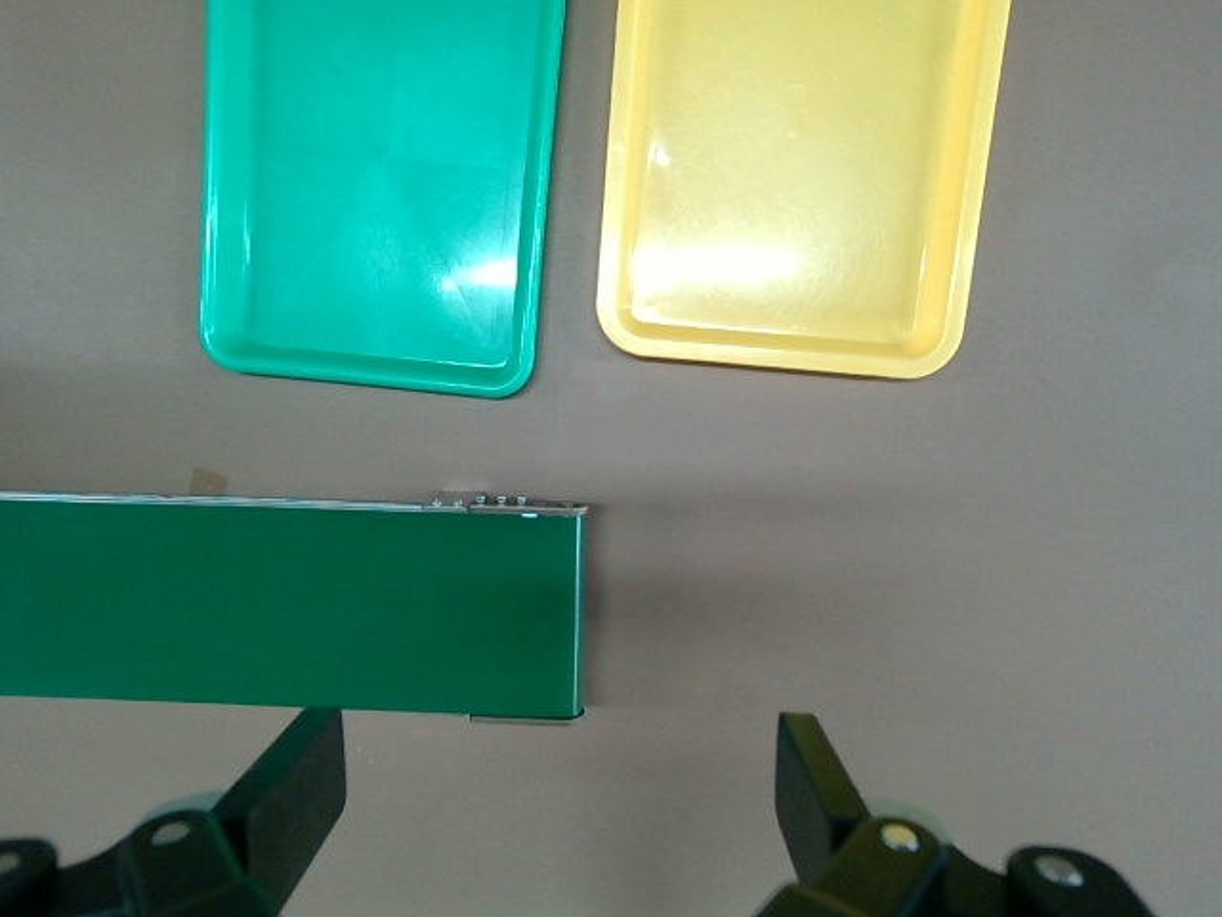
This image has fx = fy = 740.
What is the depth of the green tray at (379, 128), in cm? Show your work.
True span ≈ 25.3 cm
Opposite edges: (205, 190), (547, 199)
Span in pixels = sqrt((547 - 205)^2 + (199 - 190)^2) = 342 px
Depth = focal length * true span / span in pixels = 740 * 25.3 / 342 = 54.7 cm
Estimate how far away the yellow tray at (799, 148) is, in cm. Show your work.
True span ≈ 26.6 cm
Opposite edges: (609, 162), (982, 191)
Span in pixels = sqrt((982 - 609)^2 + (191 - 162)^2) = 374 px
Depth = focal length * true span / span in pixels = 740 * 26.6 / 374 = 52.6 cm
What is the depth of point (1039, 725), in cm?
59.3
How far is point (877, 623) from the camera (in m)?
0.586
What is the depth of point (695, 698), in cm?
59.9
